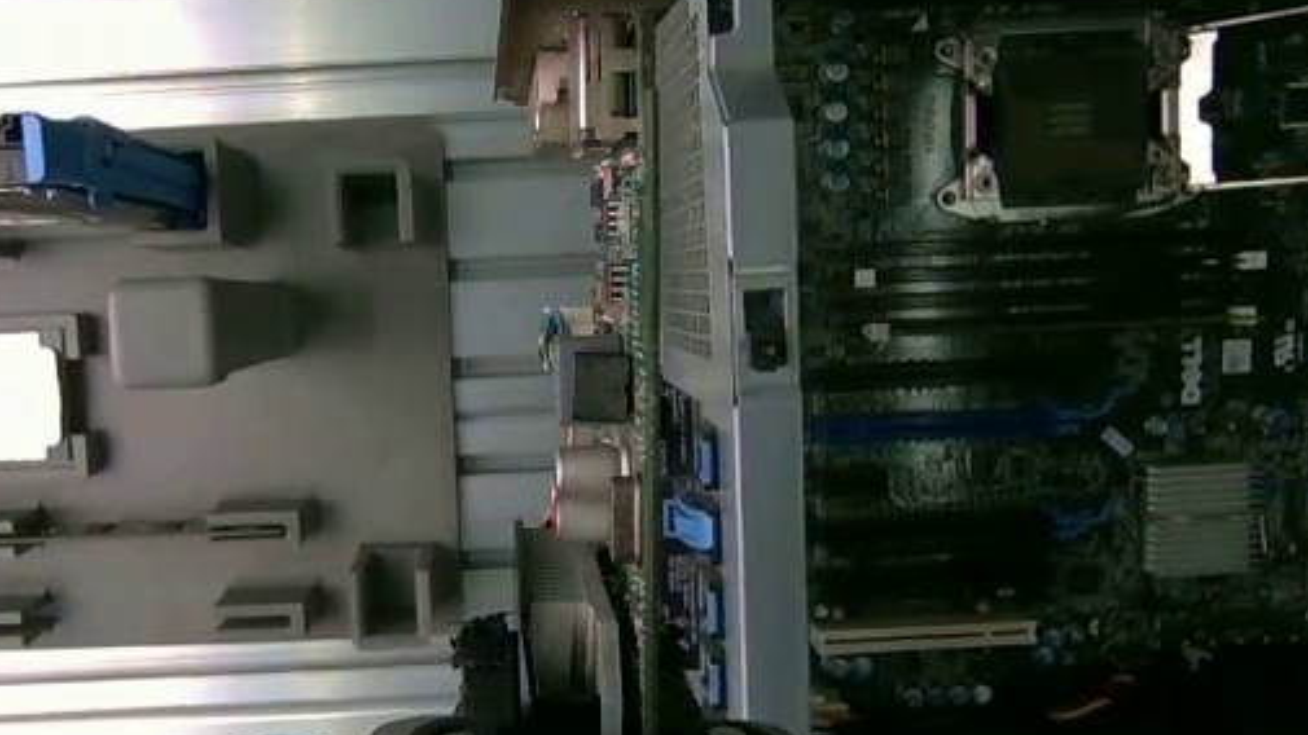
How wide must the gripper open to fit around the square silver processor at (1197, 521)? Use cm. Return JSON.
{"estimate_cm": 4.5}
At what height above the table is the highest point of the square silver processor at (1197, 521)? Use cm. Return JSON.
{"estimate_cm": 1.6}
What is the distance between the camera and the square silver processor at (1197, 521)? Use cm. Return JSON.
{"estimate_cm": 39.6}
